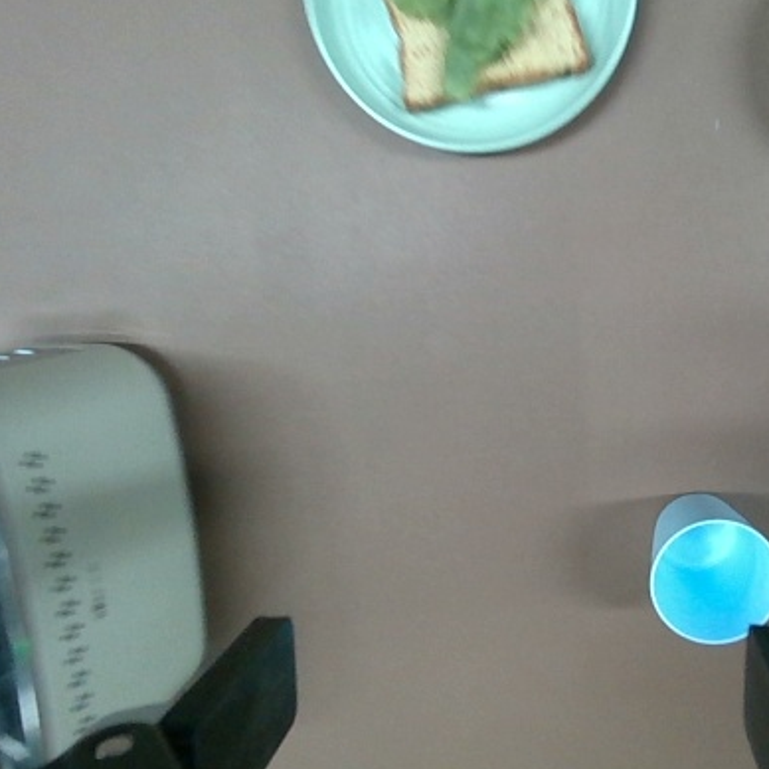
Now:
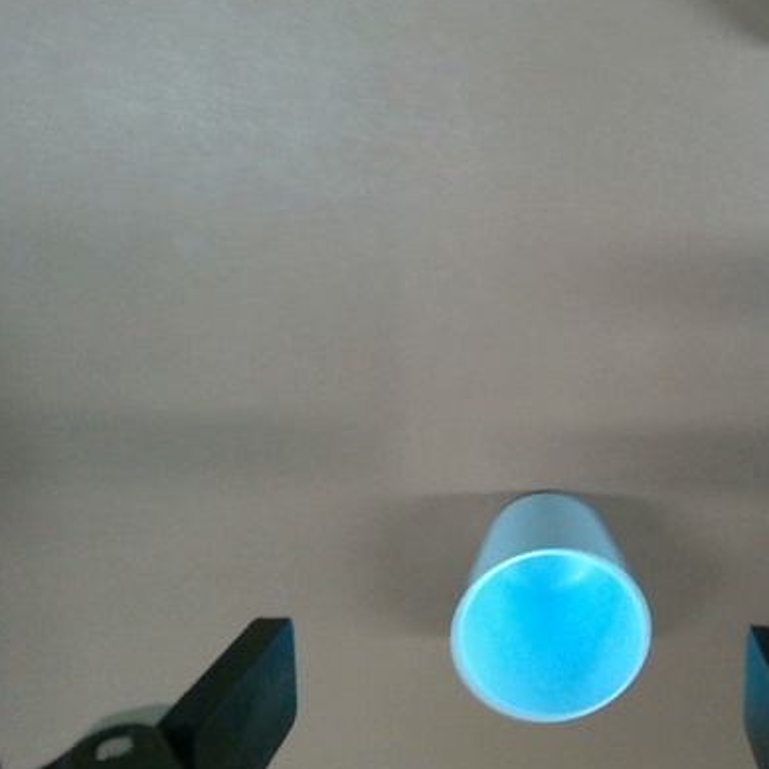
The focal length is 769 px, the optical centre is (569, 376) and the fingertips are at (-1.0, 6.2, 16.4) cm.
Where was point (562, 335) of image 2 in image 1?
[699, 377]
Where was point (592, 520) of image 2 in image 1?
[731, 510]
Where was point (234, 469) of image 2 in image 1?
[473, 492]
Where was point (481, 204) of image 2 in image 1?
[635, 293]
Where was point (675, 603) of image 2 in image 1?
out of view
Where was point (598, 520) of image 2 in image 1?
[736, 511]
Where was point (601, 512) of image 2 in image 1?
[738, 506]
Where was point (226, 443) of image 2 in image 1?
[467, 474]
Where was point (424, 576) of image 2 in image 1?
[611, 561]
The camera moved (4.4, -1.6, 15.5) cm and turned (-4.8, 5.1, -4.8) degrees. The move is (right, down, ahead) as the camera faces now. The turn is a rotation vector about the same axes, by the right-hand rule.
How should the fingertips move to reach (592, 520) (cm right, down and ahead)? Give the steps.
Same point in image 1: (731, 510)
Lens distortion: small
Without the rotation = (731, 510) rotated by (4.8, -5.1, 4.8) degrees = (650, 453)
Shift in y = 453 − 520 = -67 px
Pixels from centre = 453 − 376 = 77 px
Depth = (focal length × move down − pixels from centre × move ahead) / shift = (769 × (-1.6) − 77 × 15.5) / (-67) = (-1230.4 − 1193.5) / (-67) = -2423.9 / (-67) = 36.2 cm
Right of the camera = (x − centre x) × depth / focal length = (592 − 569) × 36.2 / 769 = 1.1 cm
Down from the camera = (y − centre y) × depth / focal length = (520 − 376) × 36.2 / 769 = 6.8 cm
Offset = (right, down, depth) − fingertips = (1.1, 6.8, 36.2) − (-1.0, 6.2, 16.4) = (2.1, 0.6, 19.8) cm
Between the fingers? no
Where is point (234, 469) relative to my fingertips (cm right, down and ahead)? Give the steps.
Same point in image 1: (473, 492)
Lens distortion: small
Without the rotation = (473, 492) rotated by (4.8, -5.1, 4.8) degrees = (397, 417)
Shift in x = 397 − 234 = 163 px
Pixels from centre = 397 − 569 = -172 px
Depth = (focal length × move right − pixels from centre × move ahead) / shift = (769 × 4.4 − (-172) × 15.5) / 163 = (3383.6 − (-2666)) / 163 = 6049.6 / 163 = 37.1 cm
Right of the camera = (x − centre x) × depth / focal length = (234 − 569) × 37.1 / 769 = -16.2 cm
Down from the camera = (y − centre y) × depth / focal length = (469 − 376) × 37.1 / 769 = 4.5 cm
Offset = (right, down, depth) − fingertips = (-16.2, 4.5, 37.1) − (-1.0, 6.2, 16.4) = (-15.2, -1.7, 20.7) cm
Between the fingers? no
